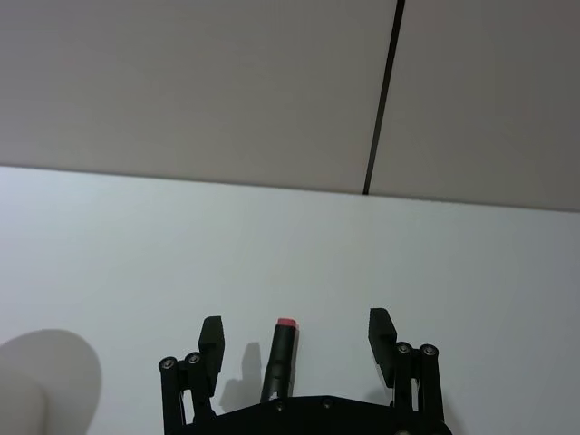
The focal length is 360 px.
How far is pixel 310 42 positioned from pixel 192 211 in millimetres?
167

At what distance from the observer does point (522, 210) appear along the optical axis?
0.928 ft

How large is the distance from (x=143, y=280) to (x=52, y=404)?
93 mm

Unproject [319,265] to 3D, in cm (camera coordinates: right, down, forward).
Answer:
(2.3, 3.6, 27.1)

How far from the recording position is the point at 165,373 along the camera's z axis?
139 millimetres

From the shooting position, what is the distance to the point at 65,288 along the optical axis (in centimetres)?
27.0

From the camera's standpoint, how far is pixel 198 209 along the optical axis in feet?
1.00

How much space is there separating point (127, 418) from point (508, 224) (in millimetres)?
302

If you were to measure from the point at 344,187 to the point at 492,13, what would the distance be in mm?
156

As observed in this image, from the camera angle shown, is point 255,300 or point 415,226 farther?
point 415,226

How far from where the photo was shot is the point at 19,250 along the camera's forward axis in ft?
0.96

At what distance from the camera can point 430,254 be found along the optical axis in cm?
26.9

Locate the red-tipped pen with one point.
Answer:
(279, 367)

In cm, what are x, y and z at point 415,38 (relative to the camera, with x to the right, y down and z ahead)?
(7.0, -9.9, 19.6)

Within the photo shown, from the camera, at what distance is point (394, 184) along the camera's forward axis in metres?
0.29

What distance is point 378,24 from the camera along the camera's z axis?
19.3cm

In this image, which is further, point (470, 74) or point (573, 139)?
point (573, 139)

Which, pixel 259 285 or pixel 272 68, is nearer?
pixel 272 68
